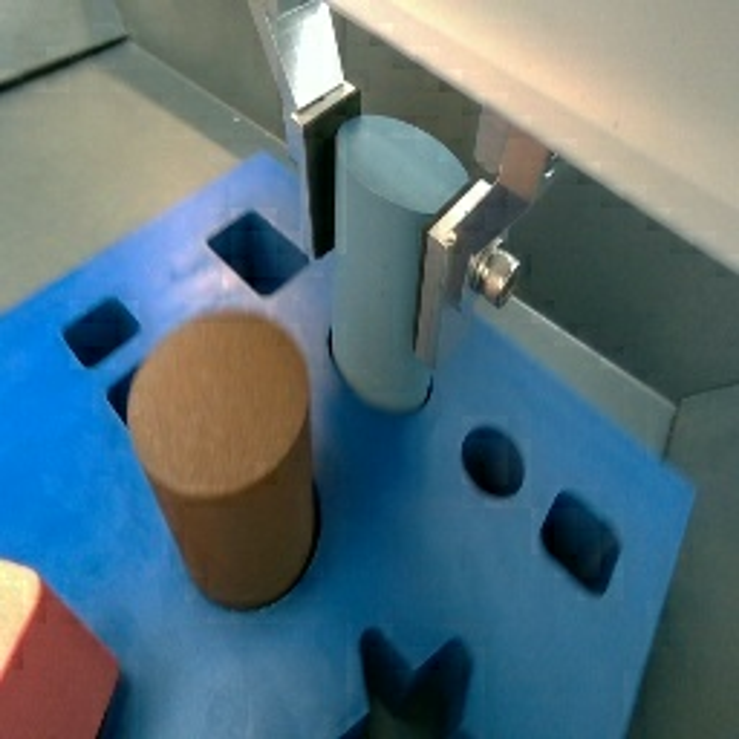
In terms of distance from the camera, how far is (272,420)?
100 millimetres

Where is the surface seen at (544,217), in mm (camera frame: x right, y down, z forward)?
(106, -66, 259)

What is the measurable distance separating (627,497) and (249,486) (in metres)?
0.131

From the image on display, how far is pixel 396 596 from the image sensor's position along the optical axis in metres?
0.133

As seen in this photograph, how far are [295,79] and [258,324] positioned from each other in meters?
0.051

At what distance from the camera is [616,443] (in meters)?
0.165

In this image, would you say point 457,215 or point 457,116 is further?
point 457,116

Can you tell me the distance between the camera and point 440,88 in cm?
27.1

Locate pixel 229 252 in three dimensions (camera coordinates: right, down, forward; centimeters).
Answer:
(-6.5, -4.3, 22.2)

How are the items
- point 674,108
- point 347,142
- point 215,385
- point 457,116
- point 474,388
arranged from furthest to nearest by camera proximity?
point 457,116, point 474,388, point 347,142, point 215,385, point 674,108

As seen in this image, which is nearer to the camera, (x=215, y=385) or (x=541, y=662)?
(x=215, y=385)

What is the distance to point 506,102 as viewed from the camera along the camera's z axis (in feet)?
0.252

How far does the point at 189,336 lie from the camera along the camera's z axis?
0.110 meters

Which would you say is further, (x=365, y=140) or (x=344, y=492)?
(x=344, y=492)

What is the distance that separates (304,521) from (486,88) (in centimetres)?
8.9

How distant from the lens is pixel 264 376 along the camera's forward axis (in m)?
0.106

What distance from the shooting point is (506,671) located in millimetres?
124

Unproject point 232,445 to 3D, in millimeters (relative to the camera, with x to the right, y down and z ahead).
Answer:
(-27, 12, 96)

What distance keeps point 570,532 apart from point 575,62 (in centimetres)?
13.0

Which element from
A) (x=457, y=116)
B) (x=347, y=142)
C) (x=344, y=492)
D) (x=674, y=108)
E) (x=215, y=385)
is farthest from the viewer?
(x=457, y=116)

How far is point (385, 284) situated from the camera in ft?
0.422

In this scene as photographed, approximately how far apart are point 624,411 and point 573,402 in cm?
8.7

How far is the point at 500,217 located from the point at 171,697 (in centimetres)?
12.4
